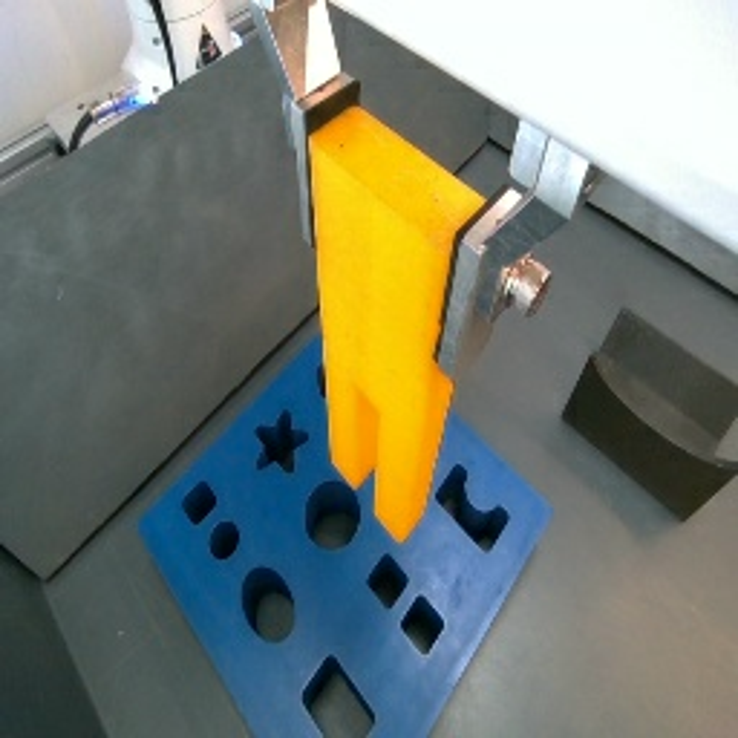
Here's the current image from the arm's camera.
The camera is separated from the point at x=500, y=249 by 10.7 cm.
From the viewpoint, the point at x=136, y=298 is farther than the point at x=301, y=603 by approximately 8.8 cm.
The camera sees the point at x=485, y=324 at a depth of 13.1 cm.
The camera sees the blue block seen at x=347, y=621 at a depth of 31.1 cm.
